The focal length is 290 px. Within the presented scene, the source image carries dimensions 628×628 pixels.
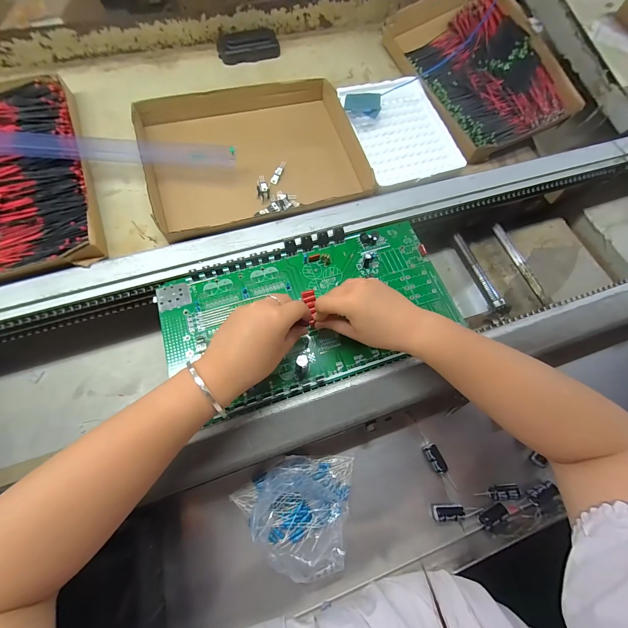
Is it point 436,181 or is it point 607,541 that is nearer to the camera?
point 607,541

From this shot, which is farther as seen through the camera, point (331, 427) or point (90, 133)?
point (90, 133)

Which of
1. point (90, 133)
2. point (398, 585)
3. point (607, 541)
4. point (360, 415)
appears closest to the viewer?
point (607, 541)

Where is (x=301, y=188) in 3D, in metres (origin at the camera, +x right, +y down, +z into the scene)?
(-0.020, -0.192, 0.450)

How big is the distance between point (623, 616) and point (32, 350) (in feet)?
2.181

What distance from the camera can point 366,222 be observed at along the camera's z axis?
41.9cm

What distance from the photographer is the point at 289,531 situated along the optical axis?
31.7cm

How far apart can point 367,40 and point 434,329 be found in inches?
24.20

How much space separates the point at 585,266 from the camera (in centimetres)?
54.4

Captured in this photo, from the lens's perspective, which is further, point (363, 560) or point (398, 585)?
point (363, 560)

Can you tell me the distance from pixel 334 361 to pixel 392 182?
0.294m

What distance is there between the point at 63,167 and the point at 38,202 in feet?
0.193

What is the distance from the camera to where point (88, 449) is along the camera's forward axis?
20.7 centimetres

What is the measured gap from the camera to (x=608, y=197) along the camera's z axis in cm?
60.4

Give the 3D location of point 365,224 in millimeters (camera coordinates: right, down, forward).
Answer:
(73, -128, 420)

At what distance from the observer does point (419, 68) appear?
512 mm

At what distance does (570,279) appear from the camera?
1.760ft

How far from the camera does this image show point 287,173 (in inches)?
17.89

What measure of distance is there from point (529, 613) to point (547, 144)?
2.785 ft

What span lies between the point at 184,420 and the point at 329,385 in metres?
0.159

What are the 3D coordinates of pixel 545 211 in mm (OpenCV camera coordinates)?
(498, -219, 631)

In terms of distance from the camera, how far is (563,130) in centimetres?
63.6

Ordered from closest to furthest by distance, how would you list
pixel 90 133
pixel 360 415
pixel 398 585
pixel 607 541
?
pixel 607 541 < pixel 398 585 < pixel 360 415 < pixel 90 133
